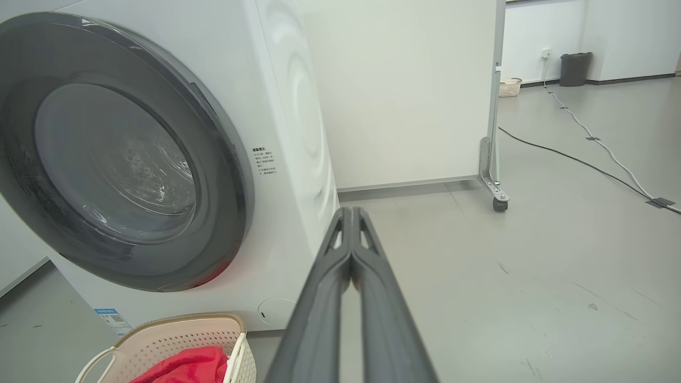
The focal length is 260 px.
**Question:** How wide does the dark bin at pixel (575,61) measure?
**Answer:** 0.223 meters

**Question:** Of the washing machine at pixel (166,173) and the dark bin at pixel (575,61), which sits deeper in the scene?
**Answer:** the dark bin

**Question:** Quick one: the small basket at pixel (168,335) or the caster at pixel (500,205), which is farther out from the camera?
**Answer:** the caster

